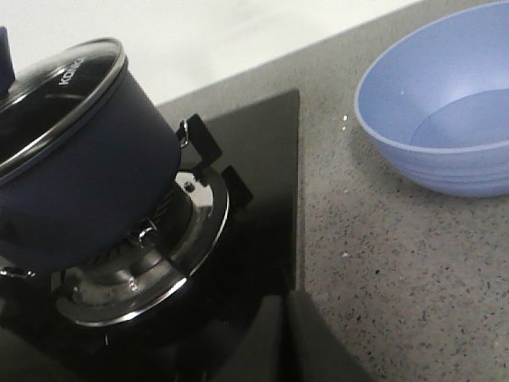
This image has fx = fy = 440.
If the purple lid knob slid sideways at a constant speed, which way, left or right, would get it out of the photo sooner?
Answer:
left
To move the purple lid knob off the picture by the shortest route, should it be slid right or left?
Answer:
left
